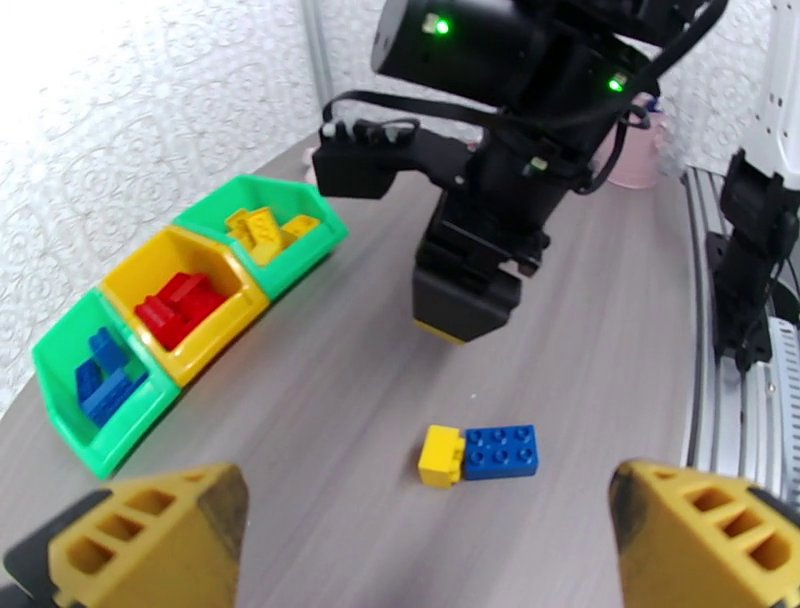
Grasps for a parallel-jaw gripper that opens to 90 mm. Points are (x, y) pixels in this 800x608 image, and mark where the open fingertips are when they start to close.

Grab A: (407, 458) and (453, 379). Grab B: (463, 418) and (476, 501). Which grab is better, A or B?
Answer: B

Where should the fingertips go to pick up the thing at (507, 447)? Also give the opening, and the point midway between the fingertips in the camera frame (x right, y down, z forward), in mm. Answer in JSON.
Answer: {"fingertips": [[473, 423], [482, 492]], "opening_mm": 54, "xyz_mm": [40, 113, 265]}

